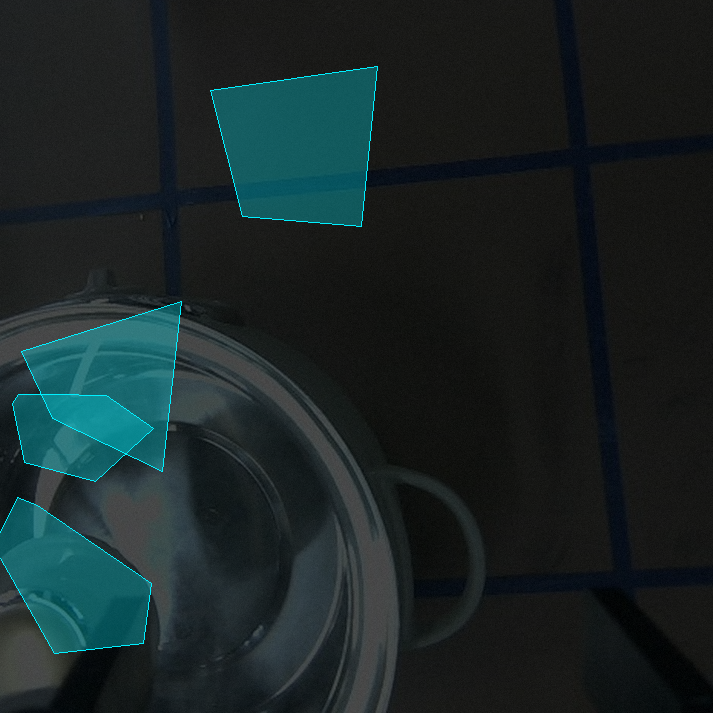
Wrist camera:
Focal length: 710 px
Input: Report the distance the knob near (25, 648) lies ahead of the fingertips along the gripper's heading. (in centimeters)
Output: 5.9
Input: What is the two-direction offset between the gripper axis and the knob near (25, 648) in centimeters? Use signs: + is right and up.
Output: -10.1, -4.2
